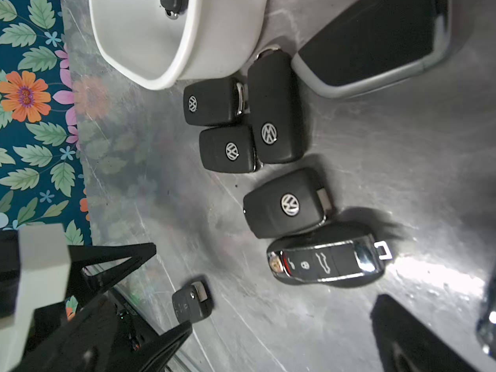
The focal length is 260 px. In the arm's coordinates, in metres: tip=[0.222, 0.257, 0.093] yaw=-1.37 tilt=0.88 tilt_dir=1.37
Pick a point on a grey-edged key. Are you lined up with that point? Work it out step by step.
Grey-edged key: at (227, 150)
Where the gripper would land if lowered straight down: (329, 248)
Offset right in the picture ~ -0.080 m
Offset up in the picture ~ 0.041 m
Picture right, in the arm's axes = (cos(yaw), sin(yaw)) = (cos(-1.37), sin(-1.37)) = (0.199, -0.980)
Picture up, in the arm's axes = (-sin(yaw), cos(yaw)) = (0.980, 0.199)
Move = offset right * picture right + offset up * picture up = -0.080 * (0.199, -0.980) + 0.041 * (0.980, 0.199) = (0.024, 0.087) m
Goal = tip + move = (0.222, 0.257) + (0.024, 0.087) = (0.246, 0.344) m
Length of the move = sqrt(0.024**2 + 0.087**2) = 0.090 m
Lined up (within 0.02 m)? 0.090 >= 0.02, so no
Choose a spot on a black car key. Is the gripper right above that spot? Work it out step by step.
Black car key: at (287, 206)
Where the gripper would land if lowered straight down: (329, 248)
Offset right in the picture ~ -0.028 m
Offset up in the picture ~ 0.015 m
Picture right, in the arm's axes = (cos(yaw), sin(yaw)) = (cos(-1.37), sin(-1.37)) = (0.199, -0.980)
Picture up, in the arm's axes = (-sin(yaw), cos(yaw)) = (0.980, 0.199)
Move = offset right * picture right + offset up * picture up = -0.028 * (0.199, -0.980) + 0.015 * (0.980, 0.199) = (0.009, 0.030) m
Goal = tip + move = (0.222, 0.257) + (0.009, 0.030) = (0.231, 0.287) m
Length of the move = sqrt(0.009**2 + 0.030**2) = 0.031 m
Lined up (within 0.02 m)? 0.031 >= 0.02, so no
